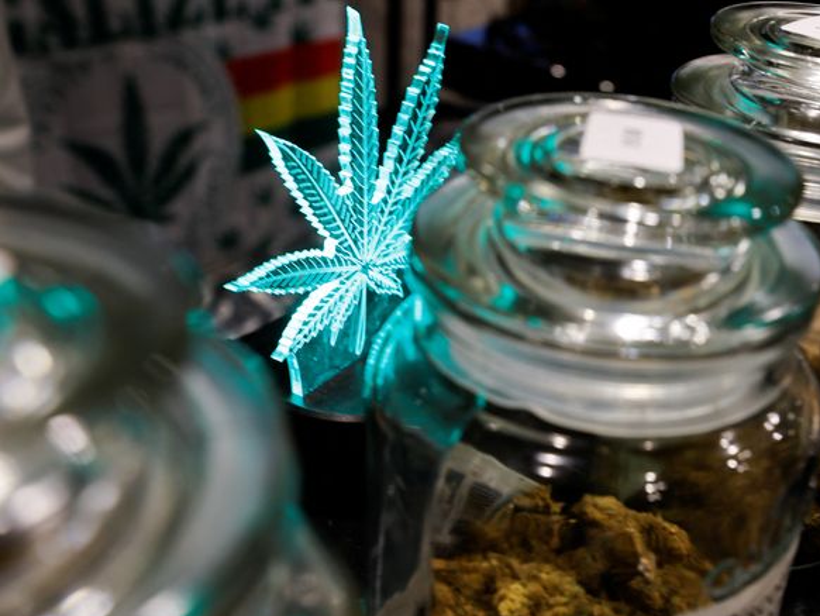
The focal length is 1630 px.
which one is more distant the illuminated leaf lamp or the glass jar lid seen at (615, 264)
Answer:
the illuminated leaf lamp
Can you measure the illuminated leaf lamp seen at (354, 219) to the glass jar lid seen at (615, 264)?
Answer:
approx. 184 mm
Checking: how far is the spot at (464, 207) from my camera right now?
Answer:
approx. 444 mm
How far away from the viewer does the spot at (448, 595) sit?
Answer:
approx. 461 mm
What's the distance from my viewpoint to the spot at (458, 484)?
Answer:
approx. 458 mm
